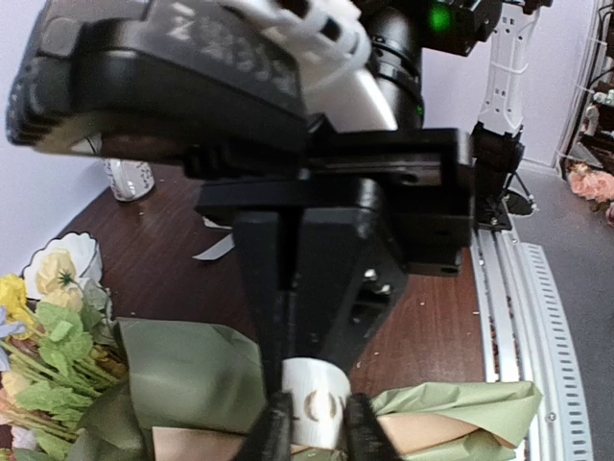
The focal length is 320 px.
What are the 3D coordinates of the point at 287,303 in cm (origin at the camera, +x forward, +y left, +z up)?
(9.8, 0.9, -2.0)

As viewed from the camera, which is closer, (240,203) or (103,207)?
(240,203)

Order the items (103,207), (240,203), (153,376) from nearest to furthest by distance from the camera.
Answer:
(240,203)
(153,376)
(103,207)

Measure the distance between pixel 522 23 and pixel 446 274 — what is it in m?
0.37

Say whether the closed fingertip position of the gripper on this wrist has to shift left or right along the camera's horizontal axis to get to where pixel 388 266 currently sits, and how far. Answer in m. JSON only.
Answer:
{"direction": "right", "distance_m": 0.023}

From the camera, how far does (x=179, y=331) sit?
0.645 feet

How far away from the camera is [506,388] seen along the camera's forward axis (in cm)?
20.7

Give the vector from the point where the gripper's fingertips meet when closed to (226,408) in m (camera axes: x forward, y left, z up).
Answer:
(0.074, 0.053, -0.046)

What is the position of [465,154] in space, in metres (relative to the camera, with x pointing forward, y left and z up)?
(0.078, -0.040, 0.023)

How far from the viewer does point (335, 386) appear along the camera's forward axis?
8.6 centimetres

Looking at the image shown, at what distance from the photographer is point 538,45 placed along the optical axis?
0.48 m

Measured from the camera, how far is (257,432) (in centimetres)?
6.9

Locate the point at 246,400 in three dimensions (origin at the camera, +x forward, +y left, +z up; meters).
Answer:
(0.175, 0.042, -0.097)

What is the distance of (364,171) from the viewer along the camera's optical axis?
90 millimetres

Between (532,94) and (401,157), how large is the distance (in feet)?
2.33

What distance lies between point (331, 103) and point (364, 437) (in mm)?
83

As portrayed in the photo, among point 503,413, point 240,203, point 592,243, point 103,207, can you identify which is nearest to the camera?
point 240,203

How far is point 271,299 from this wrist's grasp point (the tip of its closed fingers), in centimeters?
3.8

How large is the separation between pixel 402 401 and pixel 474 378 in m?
0.12

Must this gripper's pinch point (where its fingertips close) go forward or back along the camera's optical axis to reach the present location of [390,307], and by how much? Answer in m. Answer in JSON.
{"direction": "forward", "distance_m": 0.032}

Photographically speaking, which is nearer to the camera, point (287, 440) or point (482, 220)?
point (287, 440)

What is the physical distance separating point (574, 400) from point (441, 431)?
205mm

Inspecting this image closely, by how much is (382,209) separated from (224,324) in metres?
0.30

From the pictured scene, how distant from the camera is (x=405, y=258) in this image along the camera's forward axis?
0.12 m

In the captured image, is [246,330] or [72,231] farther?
[72,231]

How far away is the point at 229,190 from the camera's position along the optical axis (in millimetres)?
109

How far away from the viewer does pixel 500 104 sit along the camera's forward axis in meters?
0.37
